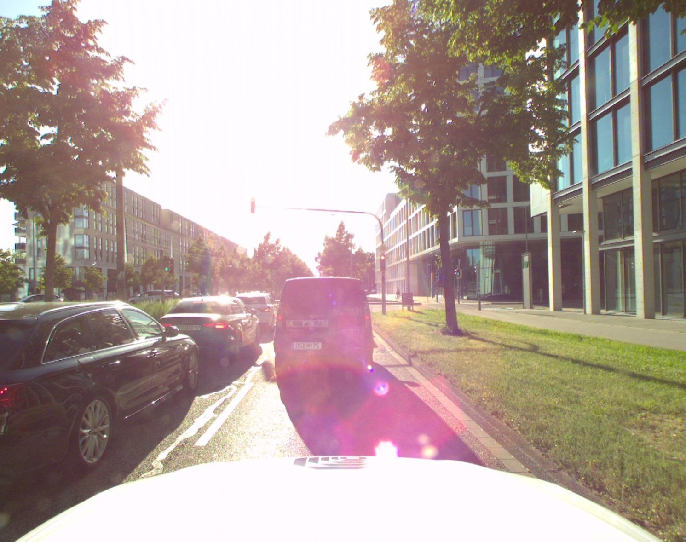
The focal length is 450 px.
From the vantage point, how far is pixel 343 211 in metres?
23.9

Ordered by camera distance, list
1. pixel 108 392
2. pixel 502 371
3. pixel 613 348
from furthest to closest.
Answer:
pixel 613 348 → pixel 502 371 → pixel 108 392

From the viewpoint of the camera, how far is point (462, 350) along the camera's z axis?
9.79m

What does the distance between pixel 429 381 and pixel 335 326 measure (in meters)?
1.81

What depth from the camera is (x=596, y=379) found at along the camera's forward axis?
6.85m

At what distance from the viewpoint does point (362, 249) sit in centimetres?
7025

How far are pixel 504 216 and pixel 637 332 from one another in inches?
1413

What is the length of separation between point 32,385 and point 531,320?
22388 mm

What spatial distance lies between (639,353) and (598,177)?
57.9 feet

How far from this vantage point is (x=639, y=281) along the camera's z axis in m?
21.4

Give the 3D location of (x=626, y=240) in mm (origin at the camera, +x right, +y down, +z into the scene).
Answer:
(15413, -1599, 25052)

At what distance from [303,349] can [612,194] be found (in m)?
25.6

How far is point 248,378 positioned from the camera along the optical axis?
7.68 m

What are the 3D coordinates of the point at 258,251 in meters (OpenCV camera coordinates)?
(-12.93, -2.87, 67.50)

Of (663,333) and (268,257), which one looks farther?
(268,257)

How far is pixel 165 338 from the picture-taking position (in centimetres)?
570

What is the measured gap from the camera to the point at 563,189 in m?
28.3

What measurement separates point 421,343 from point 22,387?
924 centimetres

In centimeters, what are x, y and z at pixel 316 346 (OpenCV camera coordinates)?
(-46, 129, 761)

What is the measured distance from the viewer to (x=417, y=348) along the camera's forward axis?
33.4ft

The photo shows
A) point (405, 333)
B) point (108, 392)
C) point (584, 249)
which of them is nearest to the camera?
point (108, 392)

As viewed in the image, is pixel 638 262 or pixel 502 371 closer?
pixel 502 371

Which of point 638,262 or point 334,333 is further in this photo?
point 638,262
